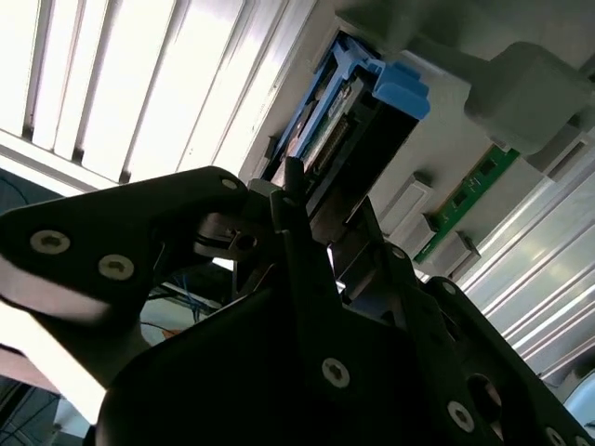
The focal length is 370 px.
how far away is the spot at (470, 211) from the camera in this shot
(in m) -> 0.298 m
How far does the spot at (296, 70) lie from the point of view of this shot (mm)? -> 253 mm
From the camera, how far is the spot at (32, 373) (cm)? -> 7.9 cm
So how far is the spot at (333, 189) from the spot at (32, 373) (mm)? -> 97 mm
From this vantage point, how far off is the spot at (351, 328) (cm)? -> 8.3 cm
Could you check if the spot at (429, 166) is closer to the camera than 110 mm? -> no
